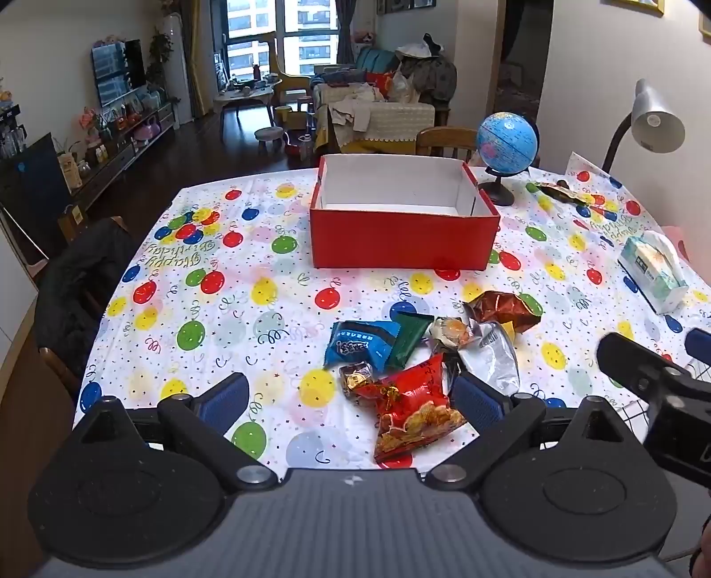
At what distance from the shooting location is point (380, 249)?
1.595ft

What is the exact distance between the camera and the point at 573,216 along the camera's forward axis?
64.8 cm

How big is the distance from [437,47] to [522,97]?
82.05 inches

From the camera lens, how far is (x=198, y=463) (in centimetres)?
5.8

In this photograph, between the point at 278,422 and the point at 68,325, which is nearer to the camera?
the point at 278,422

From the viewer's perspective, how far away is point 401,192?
2.089ft

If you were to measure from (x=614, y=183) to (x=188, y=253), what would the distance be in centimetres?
103.5

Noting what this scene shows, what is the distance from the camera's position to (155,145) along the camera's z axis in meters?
3.232

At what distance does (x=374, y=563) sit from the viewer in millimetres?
38

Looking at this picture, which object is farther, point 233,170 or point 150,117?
point 150,117

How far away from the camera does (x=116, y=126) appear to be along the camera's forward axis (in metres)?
2.393

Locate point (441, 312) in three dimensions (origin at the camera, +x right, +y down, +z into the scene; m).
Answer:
(0.124, 0.023, 0.454)

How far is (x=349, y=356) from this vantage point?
0.384 metres

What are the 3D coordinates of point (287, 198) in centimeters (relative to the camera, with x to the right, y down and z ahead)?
(-13.7, -20.5, 67.5)

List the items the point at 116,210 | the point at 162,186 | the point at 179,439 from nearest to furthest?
the point at 179,439, the point at 116,210, the point at 162,186

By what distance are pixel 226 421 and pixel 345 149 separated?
7.349 ft

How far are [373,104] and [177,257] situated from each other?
1873 mm

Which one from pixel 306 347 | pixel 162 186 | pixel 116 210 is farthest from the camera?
pixel 162 186

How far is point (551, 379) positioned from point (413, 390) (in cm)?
21.4

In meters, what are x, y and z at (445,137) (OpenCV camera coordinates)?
(0.317, -0.541, 1.015)

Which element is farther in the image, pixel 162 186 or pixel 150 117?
pixel 150 117

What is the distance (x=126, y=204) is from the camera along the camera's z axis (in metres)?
2.205

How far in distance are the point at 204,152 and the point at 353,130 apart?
6.001ft
